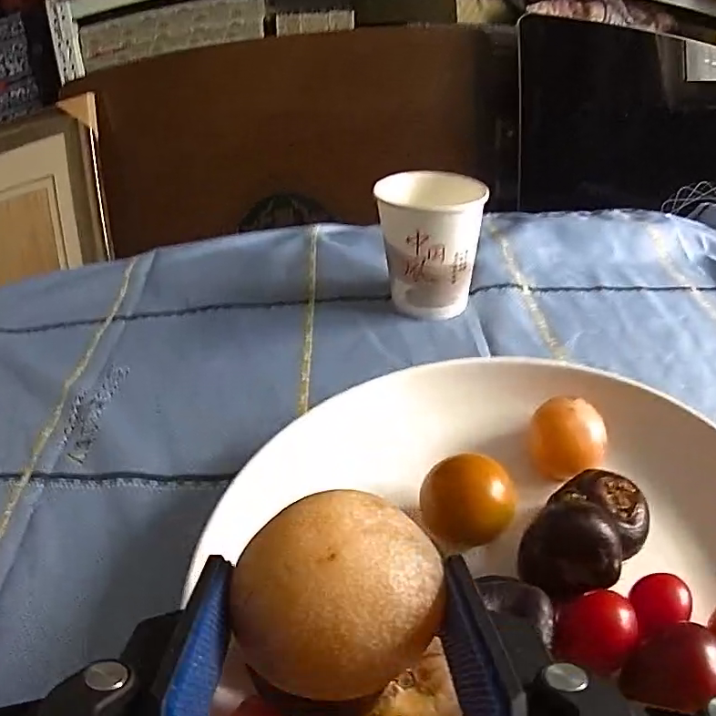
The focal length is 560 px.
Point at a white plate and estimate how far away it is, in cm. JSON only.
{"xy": [342, 416], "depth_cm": 24.9}
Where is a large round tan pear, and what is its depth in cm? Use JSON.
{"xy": [337, 594], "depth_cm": 10.1}
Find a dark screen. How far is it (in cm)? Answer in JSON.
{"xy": [679, 134], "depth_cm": 90.7}
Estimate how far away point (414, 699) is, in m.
0.147
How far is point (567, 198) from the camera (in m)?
1.027
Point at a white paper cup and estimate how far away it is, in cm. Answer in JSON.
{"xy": [430, 243], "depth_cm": 32.6}
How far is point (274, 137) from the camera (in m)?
1.019
